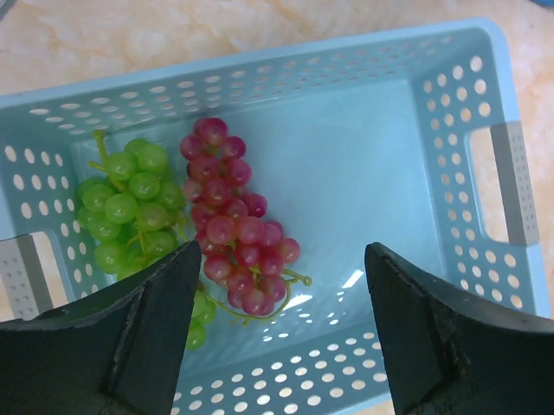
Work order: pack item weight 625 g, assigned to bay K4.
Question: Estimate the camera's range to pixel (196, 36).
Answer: Roughly 24.9 centimeters.

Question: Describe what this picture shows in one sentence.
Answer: A bunch of green grapes and a bunch of red grapes lie side by side in a light-blue plastic basket, with two dark gripper fingers at the bottom of the view.

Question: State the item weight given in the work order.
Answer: 625 g

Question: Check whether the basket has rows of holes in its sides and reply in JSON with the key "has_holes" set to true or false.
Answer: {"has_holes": true}

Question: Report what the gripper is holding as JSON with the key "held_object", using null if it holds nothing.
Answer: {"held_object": null}

